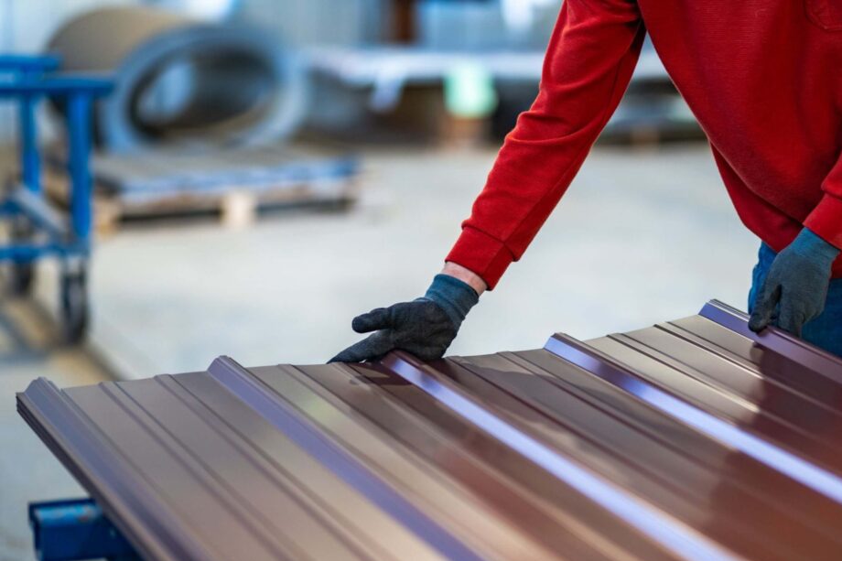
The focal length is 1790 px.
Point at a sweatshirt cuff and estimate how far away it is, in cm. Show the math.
Location: (480, 255)
Edge pixels: (456, 240), (505, 270)
Size in the image = √((505 − 456)² + (270 − 240)²) = 57 px
Actual size ≈ 8.2 cm
Depth = focal length × actual size / size in the image = 1790 × 8.2 / 57 = 257.5 cm
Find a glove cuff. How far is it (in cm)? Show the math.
Location: (452, 296)
Edge pixels: (433, 279), (468, 310)
Size in the image = √((468 − 433)² + (310 − 279)²) = 47 px
Actual size ≈ 6.5 cm
Depth = focal length × actual size / size in the image = 1790 × 6.5 / 47 = 247.6 cm
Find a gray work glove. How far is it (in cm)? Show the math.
Location: (414, 324)
Edge pixels: (329, 361), (477, 295)
Size in the image = √((477 − 329)² + (361 − 295)²) = 162 px
Actual size ≈ 22.5 cm
Depth = focal length × actual size / size in the image = 1790 × 22.5 / 162 = 248.6 cm
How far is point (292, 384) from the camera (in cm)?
238.4
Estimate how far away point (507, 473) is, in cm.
221.8
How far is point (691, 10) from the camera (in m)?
2.481
